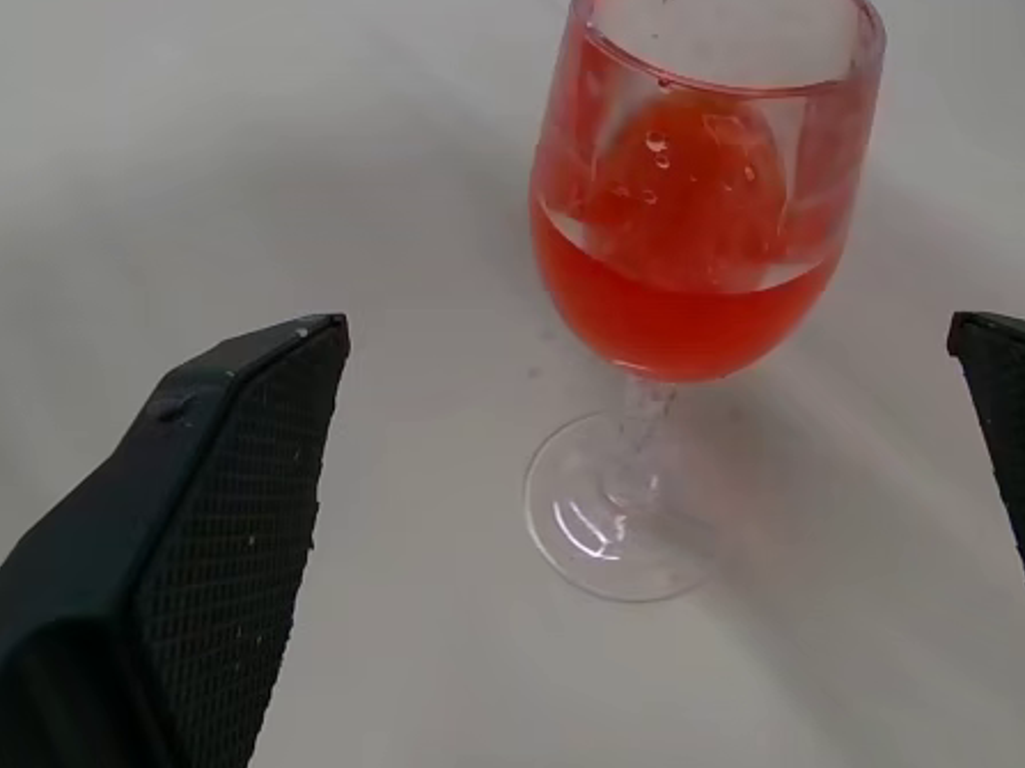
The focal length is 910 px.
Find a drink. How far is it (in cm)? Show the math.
Position in the image: (682, 306)
Endpoints: (533, 239), (815, 301)
Size in the image = sqrt((815 - 533)^2 + (301 - 239)^2) = 289 px
Physical size ≈ 5.9 cm
Distance = focal length * physical size / size in the image = 910 * 5.9 / 289 = 18.6 cm
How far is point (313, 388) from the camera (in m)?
0.094
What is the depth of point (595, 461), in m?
0.291
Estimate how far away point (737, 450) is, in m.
0.298
